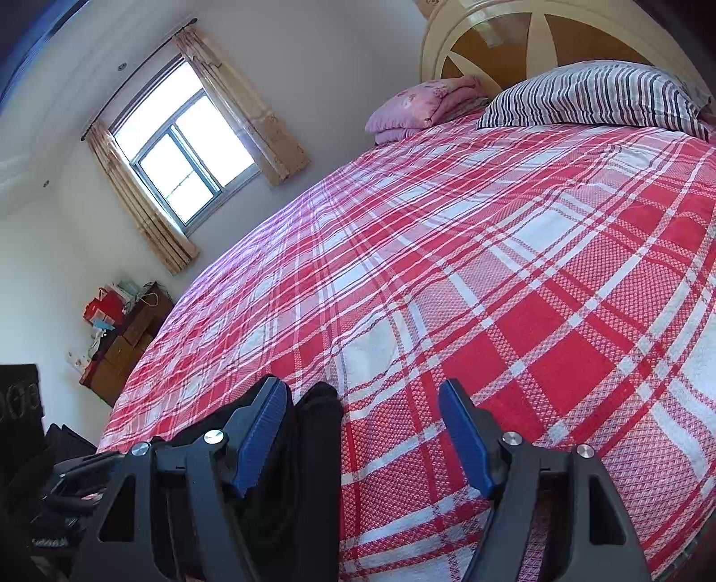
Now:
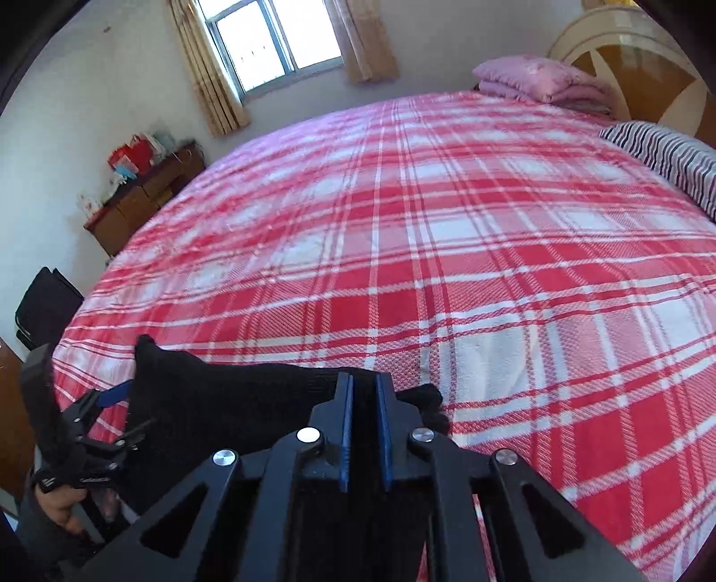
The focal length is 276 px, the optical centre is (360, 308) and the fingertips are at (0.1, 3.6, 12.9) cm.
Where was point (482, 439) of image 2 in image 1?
[371, 407]
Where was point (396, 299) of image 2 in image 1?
[310, 344]
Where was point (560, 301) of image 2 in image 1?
[417, 283]
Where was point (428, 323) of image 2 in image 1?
[329, 349]
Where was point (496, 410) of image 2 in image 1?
[379, 382]
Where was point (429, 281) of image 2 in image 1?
[330, 321]
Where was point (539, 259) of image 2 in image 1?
[408, 264]
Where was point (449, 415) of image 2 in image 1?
[345, 400]
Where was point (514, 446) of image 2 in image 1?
[394, 401]
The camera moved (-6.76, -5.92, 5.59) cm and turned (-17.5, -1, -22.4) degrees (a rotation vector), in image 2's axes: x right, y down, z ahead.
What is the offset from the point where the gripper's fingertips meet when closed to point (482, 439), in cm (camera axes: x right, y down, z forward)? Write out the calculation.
Same point in image 1: (371, 407)
Lens distortion: too large to triangulate
Depth ≈ 12.2 cm
Right of the camera ≈ 6.4 cm
Down from the camera ≈ 6.9 cm
Offset = (right, down, depth) - fingertips = (6.4, 6.9, 12.2) - (0.1, 3.6, 12.9) = (6.3, 3.3, -0.7) cm
Between the fingers? no
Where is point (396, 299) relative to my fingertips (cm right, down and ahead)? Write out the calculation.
Same point in image 1: (310, 344)
Lens distortion: small
With the camera's turn undone = (310, 344) rotated by (17.5, 1, 22.4) degrees = (321, 240)
Parallax in x = 321 - 396 = -75 px
Pixels from centre = 321 - 360 = -39 px
Depth = (focal length · move right - pixels from centre · move ahead) / parallax = (276 · (-6.76) - (-39) · 5.59) / (-75) = (-1865.76 - (-218.01)) / (-75) = -1647.75 / (-75) = 22.0 cm
Right of the camera = (x - centre x) · depth / focal length = (396 - 360) · 22.0 / 276 = 2.9 cm
Down from the camera = (y - centre y) · depth / focal length = (299 - 308) · 22.0 / 276 = -0.7 cm
Offset = (right, down, depth) - fingertips = (2.9, -0.7, 22.0) - (0.1, 3.6, 12.9) = (2.8, -4.3, 9.1) cm
Between the fingers? no
